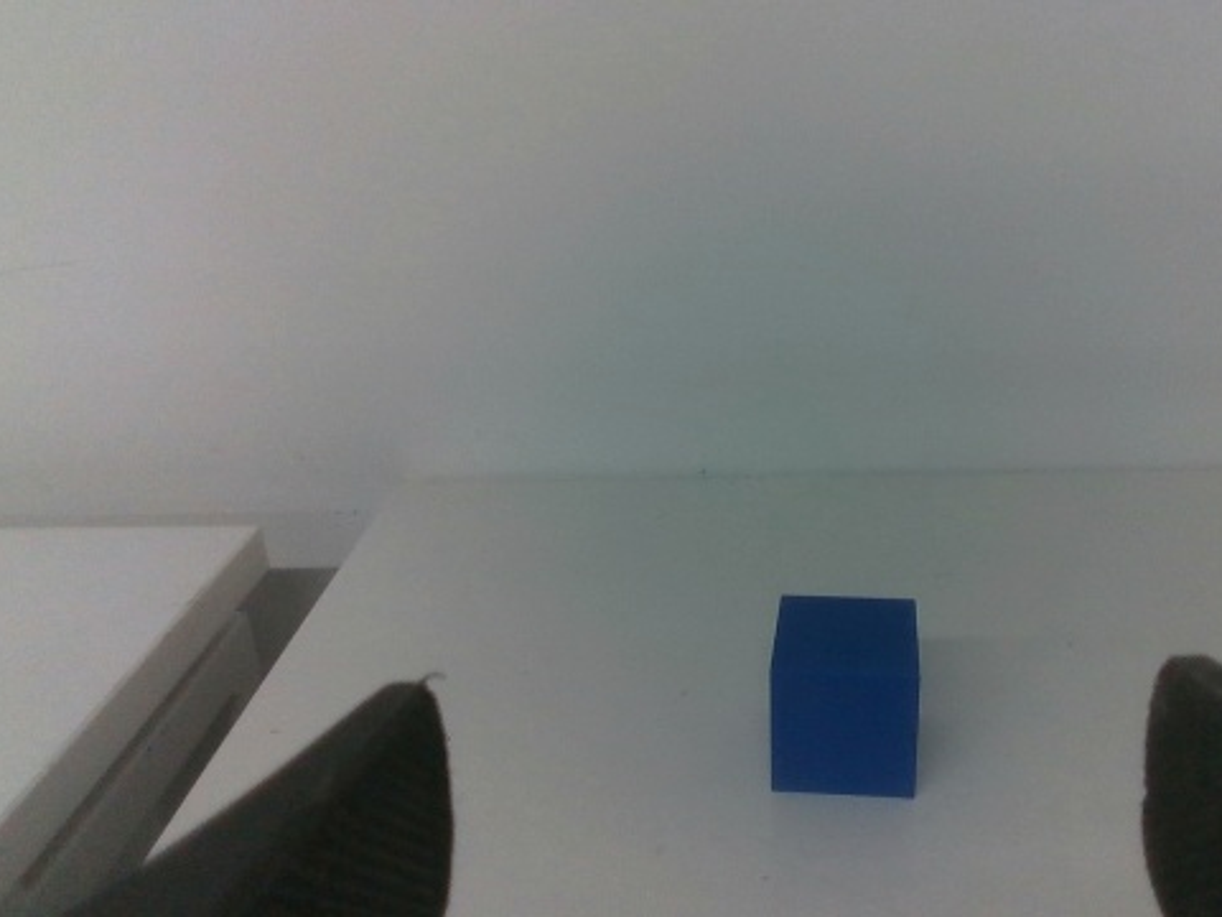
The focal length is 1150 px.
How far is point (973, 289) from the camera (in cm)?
60.3
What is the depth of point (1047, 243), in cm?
59.3
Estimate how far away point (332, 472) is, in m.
0.651
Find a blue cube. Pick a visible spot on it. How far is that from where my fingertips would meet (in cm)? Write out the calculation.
Where the fingertips would meet: at (795, 759), depth ≈ 11.9 cm
Blue cube: at (846, 638), depth ≈ 40.0 cm
Ahead = object depth - fingertip depth = 40.0 - 11.9 = 28.1 cm
Right of the fingertips ≈ 2.7 cm
Down from the fingertips ≈ 3.1 cm
Distance = √(ahead² + right² + down²) = √(28.1² + 2.7² + 3.1²) = 28.4 cm
